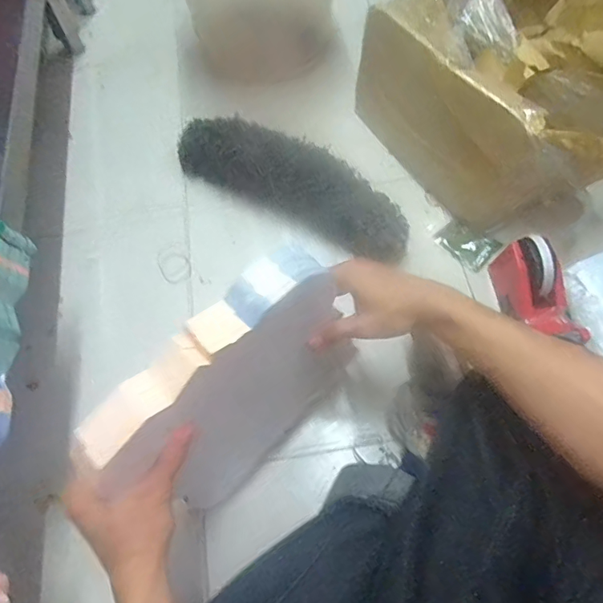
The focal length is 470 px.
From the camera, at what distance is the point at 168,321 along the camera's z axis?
2.199ft

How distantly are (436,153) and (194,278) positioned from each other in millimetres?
398

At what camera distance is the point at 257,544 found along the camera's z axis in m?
0.545

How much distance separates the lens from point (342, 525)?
0.463 metres

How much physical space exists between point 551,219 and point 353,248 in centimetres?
26.2

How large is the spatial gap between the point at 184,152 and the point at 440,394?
1.780 feet

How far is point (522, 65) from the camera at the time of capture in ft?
2.133

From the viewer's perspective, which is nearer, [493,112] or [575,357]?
[575,357]

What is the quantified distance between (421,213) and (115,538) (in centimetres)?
58.6

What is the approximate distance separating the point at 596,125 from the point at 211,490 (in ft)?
2.285

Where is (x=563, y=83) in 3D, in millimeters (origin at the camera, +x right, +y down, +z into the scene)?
(357, -297, 643)

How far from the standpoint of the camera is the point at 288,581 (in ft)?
1.414

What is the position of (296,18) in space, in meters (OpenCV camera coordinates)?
(-0.009, -0.495, 0.824)

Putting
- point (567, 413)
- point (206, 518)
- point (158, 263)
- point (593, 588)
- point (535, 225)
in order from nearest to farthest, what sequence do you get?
point (567, 413) < point (593, 588) < point (206, 518) < point (535, 225) < point (158, 263)

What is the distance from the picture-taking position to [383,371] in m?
0.627

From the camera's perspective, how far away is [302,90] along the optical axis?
2.957ft

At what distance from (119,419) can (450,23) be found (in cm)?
69.7

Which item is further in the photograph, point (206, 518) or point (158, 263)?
point (158, 263)

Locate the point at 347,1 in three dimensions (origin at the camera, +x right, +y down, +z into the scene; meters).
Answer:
(0.097, -0.630, 0.990)

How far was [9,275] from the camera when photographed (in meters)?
0.481

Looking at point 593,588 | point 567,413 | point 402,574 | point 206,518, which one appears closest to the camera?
point 567,413

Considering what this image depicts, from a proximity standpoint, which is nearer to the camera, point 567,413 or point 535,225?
point 567,413

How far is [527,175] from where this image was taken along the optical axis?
0.596 meters
